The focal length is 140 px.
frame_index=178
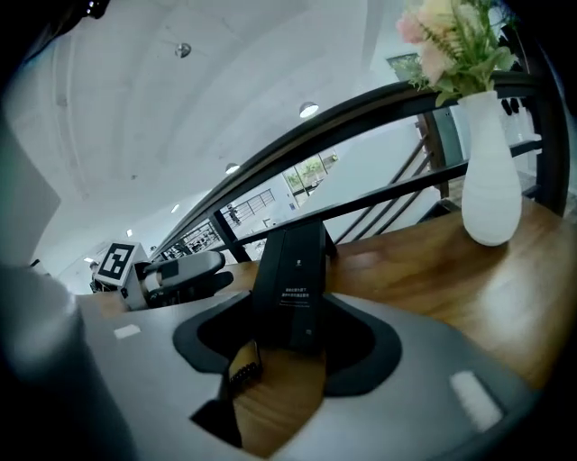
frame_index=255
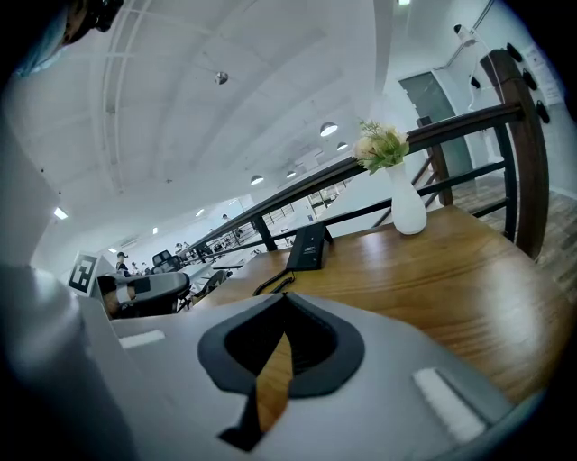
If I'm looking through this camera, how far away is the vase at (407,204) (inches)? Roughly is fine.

Close to 13 in.

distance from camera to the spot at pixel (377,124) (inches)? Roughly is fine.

Maybe 10 in.

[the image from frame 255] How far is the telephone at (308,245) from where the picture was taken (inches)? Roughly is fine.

Its depth is about 20 in.

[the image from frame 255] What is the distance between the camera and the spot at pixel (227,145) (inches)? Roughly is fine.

I'd estimate 160 in.

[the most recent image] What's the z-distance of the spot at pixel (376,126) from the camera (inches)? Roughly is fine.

It's 10 in away.

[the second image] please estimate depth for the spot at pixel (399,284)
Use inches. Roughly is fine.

It's 9 in away.

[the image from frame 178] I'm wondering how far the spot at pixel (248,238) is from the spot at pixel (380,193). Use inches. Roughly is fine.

They're about 22 in apart.

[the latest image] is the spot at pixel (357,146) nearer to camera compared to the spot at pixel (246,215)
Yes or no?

yes

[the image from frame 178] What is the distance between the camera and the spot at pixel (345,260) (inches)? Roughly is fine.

12 in from the camera.

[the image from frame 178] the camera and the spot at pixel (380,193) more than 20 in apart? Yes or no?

no

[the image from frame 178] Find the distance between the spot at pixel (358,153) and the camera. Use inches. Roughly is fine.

65 in.

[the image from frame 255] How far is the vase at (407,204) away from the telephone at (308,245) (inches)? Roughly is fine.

They're about 14 in apart.

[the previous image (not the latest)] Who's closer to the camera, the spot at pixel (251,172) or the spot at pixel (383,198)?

The spot at pixel (383,198), by the look of it.

